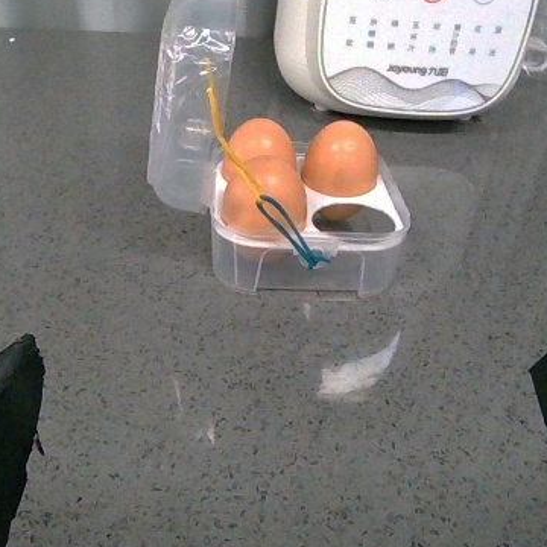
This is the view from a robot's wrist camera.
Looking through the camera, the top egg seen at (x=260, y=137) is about 13 in away.
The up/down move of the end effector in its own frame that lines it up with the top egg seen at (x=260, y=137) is 2 in down.
